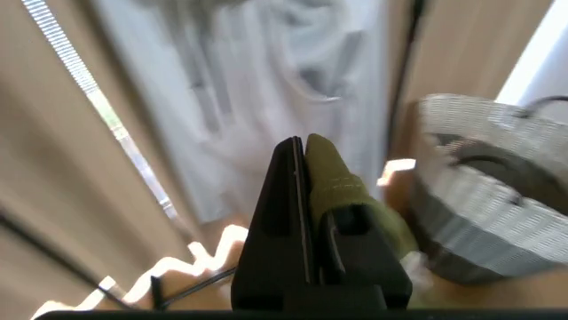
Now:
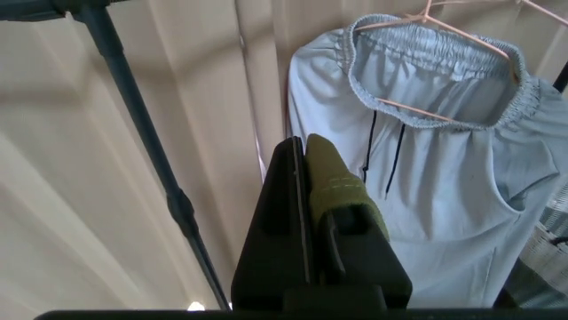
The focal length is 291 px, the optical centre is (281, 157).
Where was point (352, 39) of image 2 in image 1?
out of view
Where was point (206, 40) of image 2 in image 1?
out of view
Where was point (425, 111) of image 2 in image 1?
out of view
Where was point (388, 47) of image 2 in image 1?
out of view
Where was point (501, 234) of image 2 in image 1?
[342, 137]
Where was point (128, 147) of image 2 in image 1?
out of view
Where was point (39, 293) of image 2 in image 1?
out of view
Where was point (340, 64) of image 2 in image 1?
out of view
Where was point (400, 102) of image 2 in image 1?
out of view
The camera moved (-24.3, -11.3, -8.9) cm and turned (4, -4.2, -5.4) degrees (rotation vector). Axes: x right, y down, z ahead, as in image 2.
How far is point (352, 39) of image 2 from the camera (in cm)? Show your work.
In image 1: out of view, so can't triangulate
Estimated depth ≈ 41.7 cm
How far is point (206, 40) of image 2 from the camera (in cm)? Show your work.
In image 1: out of view, so can't triangulate
Estimated depth ≈ 46.4 cm
